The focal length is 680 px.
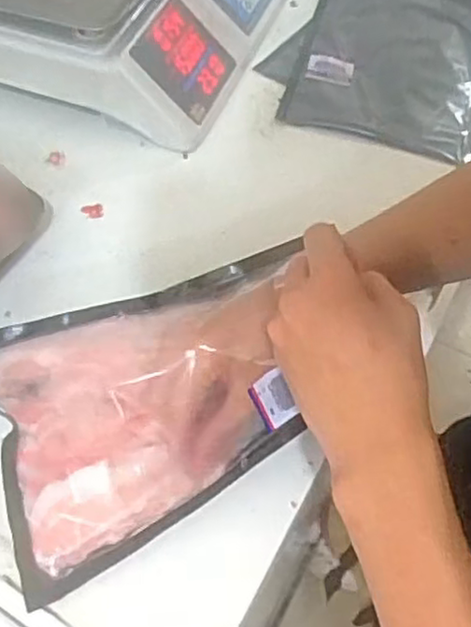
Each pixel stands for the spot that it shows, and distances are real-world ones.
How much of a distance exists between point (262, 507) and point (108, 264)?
0.809 ft

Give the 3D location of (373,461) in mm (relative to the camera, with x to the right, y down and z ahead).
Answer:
(70, 74, 354)

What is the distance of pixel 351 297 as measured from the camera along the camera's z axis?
370 millimetres

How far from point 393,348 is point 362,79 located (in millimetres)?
456

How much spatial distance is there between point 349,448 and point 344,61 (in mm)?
523

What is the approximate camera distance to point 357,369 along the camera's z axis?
1.182 ft

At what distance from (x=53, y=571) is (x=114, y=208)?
0.311 meters

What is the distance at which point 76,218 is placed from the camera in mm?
611

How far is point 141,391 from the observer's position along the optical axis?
1.464 feet

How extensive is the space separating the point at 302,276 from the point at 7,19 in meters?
0.429

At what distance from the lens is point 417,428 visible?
0.354m

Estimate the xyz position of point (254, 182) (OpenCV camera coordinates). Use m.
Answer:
(0.019, -0.128, 0.650)

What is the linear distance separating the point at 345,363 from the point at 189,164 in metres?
0.354

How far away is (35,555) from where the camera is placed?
46.0 centimetres

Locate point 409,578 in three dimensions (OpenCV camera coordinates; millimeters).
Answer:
(83, 125, 337)

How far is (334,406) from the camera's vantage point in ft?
1.190

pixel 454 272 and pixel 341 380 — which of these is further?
pixel 454 272

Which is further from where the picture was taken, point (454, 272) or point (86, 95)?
point (86, 95)

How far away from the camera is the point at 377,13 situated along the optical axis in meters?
0.791

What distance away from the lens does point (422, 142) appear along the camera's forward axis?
2.240 ft

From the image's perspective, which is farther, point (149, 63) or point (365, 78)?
point (365, 78)

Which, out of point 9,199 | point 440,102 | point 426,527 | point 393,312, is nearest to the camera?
point 426,527

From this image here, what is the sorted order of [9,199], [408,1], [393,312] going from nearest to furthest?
[393,312] → [9,199] → [408,1]
